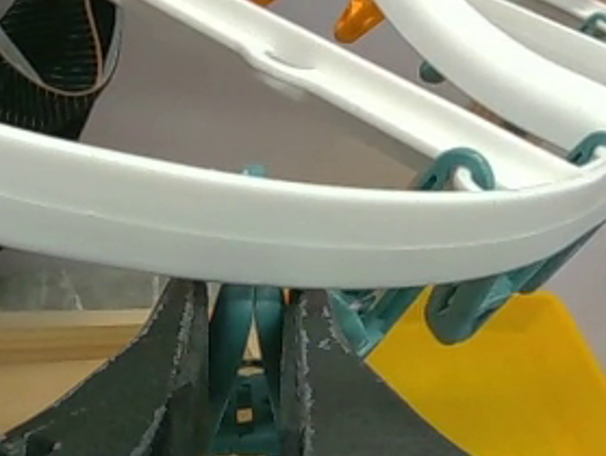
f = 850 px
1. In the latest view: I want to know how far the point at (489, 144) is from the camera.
18.4 centimeters
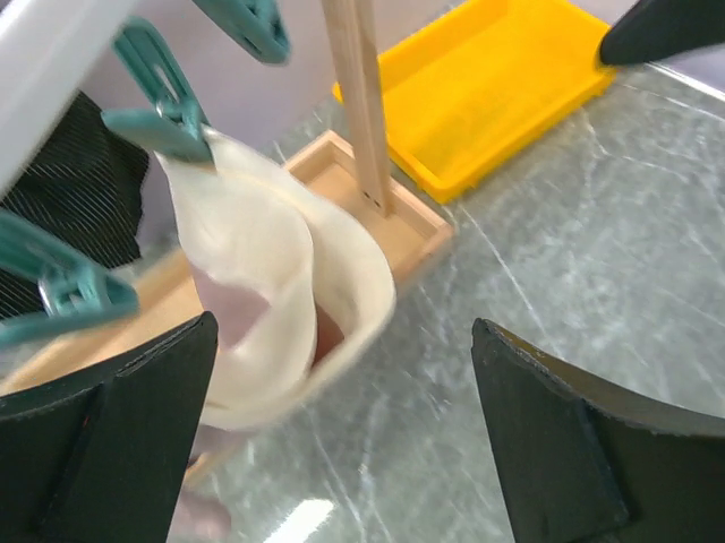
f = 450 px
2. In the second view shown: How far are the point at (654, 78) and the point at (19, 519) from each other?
83.7 centimeters
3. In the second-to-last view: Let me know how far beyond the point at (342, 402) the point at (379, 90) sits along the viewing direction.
10.3 centimeters
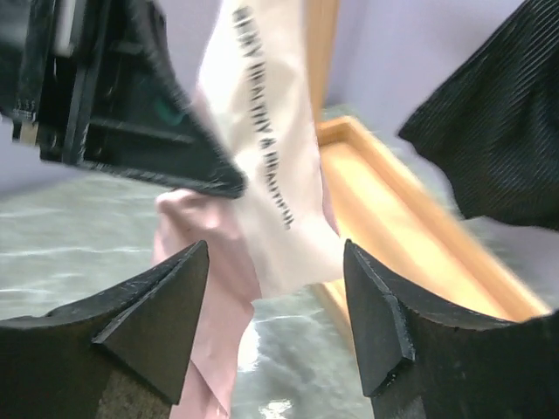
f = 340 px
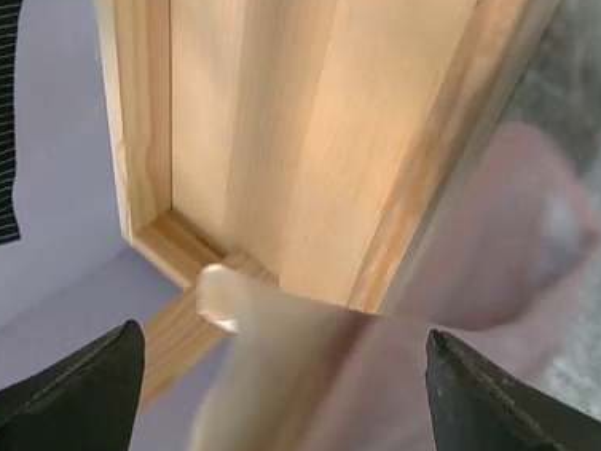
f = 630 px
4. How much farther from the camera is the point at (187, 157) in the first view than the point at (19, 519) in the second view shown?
64.9 centimeters
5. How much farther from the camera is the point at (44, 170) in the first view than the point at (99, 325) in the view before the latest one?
5.0 centimeters
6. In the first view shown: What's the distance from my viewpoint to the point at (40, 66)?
49.3 centimeters
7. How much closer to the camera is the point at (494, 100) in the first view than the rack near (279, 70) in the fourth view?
13.8 centimeters
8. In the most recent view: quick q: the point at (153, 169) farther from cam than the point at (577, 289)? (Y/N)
Y
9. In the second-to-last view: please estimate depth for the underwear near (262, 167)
18.7 centimeters
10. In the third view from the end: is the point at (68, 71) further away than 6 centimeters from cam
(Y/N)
Y
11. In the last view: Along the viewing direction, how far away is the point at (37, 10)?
45.8 centimeters
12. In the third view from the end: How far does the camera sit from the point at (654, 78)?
65.8 centimeters
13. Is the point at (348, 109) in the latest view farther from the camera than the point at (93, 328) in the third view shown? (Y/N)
Y
